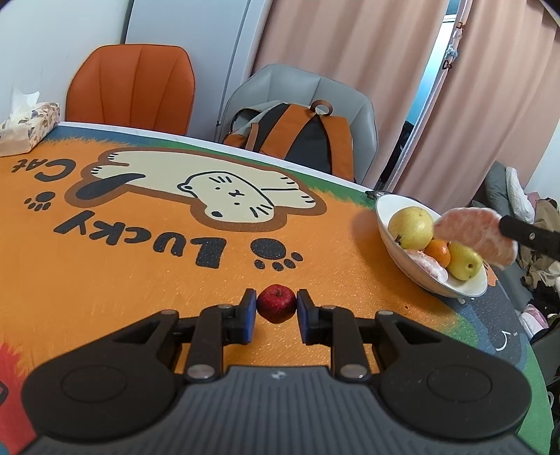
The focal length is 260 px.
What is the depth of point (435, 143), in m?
1.371
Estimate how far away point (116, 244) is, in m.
0.209
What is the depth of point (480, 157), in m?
1.392
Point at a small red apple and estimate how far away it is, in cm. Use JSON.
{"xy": [276, 302], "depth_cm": 13.8}
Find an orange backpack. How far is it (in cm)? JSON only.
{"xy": [298, 133], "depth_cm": 65.8}
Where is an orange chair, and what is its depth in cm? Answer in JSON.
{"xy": [131, 87], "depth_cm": 71.6}
